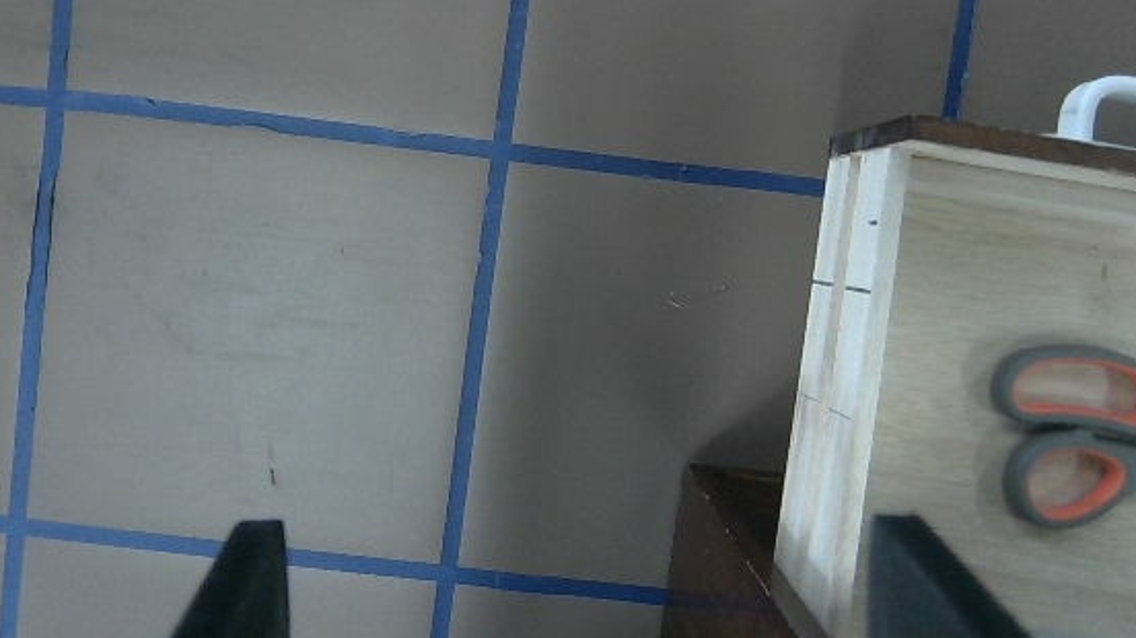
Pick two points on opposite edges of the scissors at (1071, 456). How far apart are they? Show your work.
Actual size ≈ 7.6 cm
Opposite edges: (1071, 346), (1071, 525)
Size in the image = 525 - 346 = 179 px
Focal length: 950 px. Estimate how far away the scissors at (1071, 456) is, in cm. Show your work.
Distance from the camera = focal length × actual size / size in the image = 950 × 7.6 / 179 = 40.3 cm
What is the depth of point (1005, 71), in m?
0.519
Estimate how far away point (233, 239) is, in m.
0.519
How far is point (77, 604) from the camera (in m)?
0.531
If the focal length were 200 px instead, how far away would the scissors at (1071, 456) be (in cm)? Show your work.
Distance from the camera = focal length × actual size / size in the image = 200 × 7.6 / 179 = 8.5 cm
